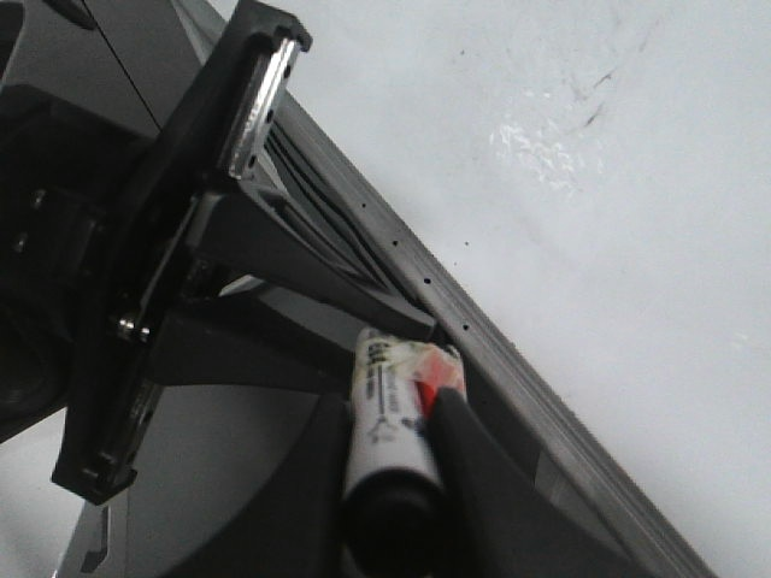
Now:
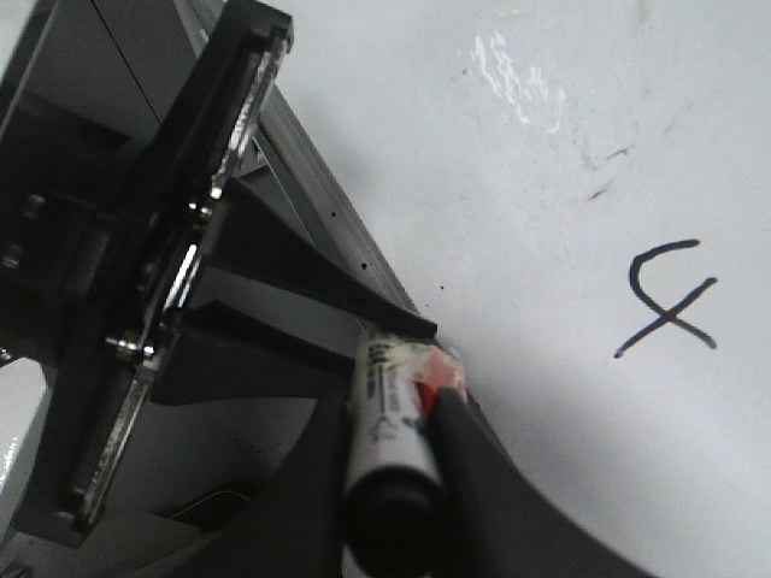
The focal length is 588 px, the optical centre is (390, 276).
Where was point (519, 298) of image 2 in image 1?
[537, 231]
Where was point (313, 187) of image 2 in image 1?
[345, 187]
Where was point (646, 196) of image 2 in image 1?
[634, 108]
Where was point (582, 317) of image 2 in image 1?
[596, 231]
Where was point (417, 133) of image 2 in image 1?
[429, 115]
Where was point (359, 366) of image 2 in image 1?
moved
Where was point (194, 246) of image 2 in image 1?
moved
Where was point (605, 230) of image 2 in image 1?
[603, 148]
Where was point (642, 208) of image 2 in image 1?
[632, 120]
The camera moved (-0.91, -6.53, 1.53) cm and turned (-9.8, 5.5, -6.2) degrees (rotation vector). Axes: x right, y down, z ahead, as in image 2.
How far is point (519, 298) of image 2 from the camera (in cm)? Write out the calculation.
Same point in image 1: (537, 231)
Lens distortion: small
Without the rotation = (537, 231) rotated by (9.8, -5.5, 6.2) degrees = (491, 143)
Parallax in y = 143 - 298 = -155 px
Pixels from centre = 143 - 276 = -133 px
Depth = (focal length * move down - pixels from centre * move ahead) / parallax = (588 * (-6.53) - (-133) * 1.53) / (-155) = (-3839.64 - (-203.49)) / (-155) = -3636.15 / (-155) = 23.5 cm
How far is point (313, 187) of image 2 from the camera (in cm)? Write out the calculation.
Same point in image 1: (345, 187)
Lens distortion: small
Without the rotation = (345, 187) rotated by (9.8, -5.5, 6.2) degrees = (301, 71)
Parallax in y = 71 - 187 = -116 px
Pixels from centre = 71 - 276 = -205 px
Depth = (focal length * move down - pixels from centre * move ahead) / parallax = (588 * (-6.53) - (-205) * 1.53) / (-116) = (-3839.64 - (-313.65)) / (-116) = -3525.99 / (-116) = 30.4 cm
